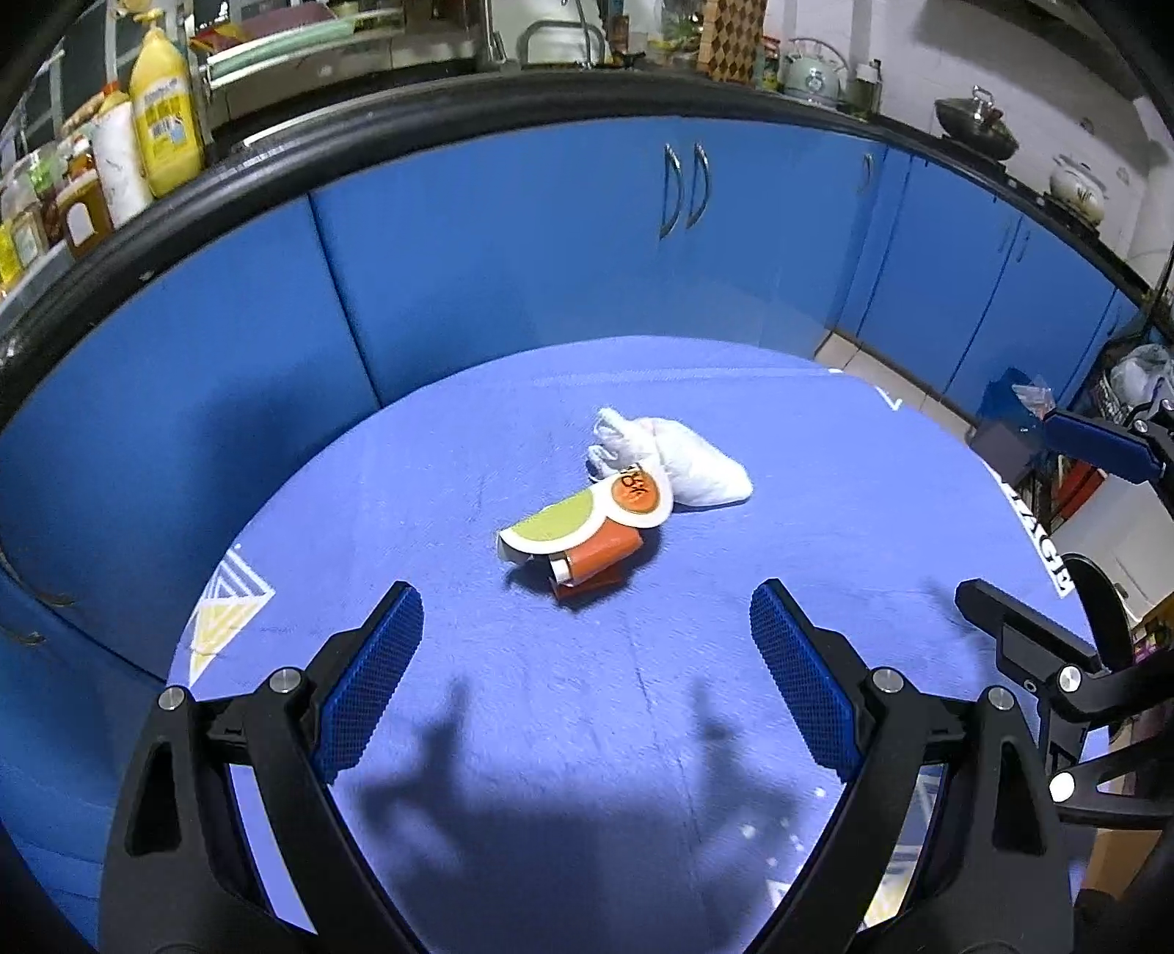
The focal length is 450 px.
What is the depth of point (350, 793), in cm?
12.9
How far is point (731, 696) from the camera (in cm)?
15.7
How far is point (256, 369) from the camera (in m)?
0.227
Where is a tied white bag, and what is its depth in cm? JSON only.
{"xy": [683, 463], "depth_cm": 20.5}
